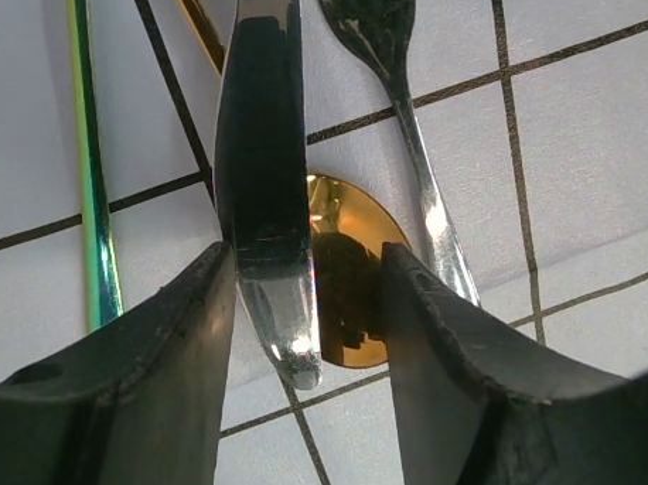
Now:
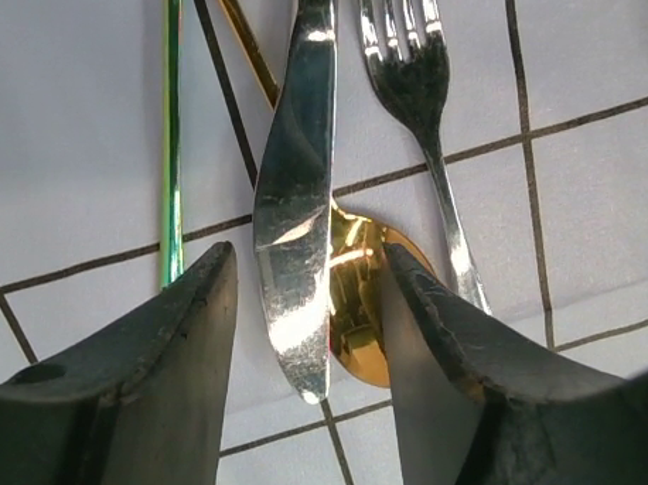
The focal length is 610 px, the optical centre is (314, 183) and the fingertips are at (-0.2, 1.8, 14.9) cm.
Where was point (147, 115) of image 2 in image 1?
[52, 57]
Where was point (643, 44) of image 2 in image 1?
out of view
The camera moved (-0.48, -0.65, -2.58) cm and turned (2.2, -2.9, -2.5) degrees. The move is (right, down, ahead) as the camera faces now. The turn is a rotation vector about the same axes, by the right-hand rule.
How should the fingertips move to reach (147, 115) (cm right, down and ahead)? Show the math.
In image 1: (52, 57)
Lens distortion: small
Corrected for the turn = (52, 57) rotated by (-2.2, 2.9, 2.5) degrees = (95, 73)
Disparity in x = 95 − 147 = -52 px
Pixels from centre = 95 − 314 = -219 px
Depth = (focal length × move right − pixels from centre × move ahead) ÷ disparity = (610 × (-0.48) − (-219) × (-2.58)) ÷ (-52) = (-292.8 − 565.02) ÷ (-52) = -857.82 ÷ (-52) = 16.5 cm
Right of the camera = (x − centre x) × depth ÷ focal length = (147 − 314) × 16.5 ÷ 610 = -4.5 cm
Down from the camera = (y − centre y) × depth ÷ focal length = (115 − 183) × 16.5 ÷ 610 = -1.8 cm
Offset = (right, down, depth) − fingertips = (-4.5, -1.8, 16.5) − (-0.2, 1.8, 14.9) = (-4.3, -3.6, 1.6) cm
Between the fingers? no
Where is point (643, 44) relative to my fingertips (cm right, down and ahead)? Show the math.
In image 1: out of view, so can't triangulate
Depth by eye ≈ 17.8 cm
Right of the camera = (x − centre x) × depth ÷ focal length = (643 − 314) × 17.8 ÷ 610 = 9.6 cm
Down from the camera = (y − centre y) × depth ÷ focal length = (44 − 183) × 17.8 ÷ 610 = -4.1 cm
Offset = (right, down, depth) − fingertips = (9.6, -4.1, 17.8) − (-0.2, 1.8, 14.9) = (9.8, -5.9, 2.9) cm
Between the fingers? no
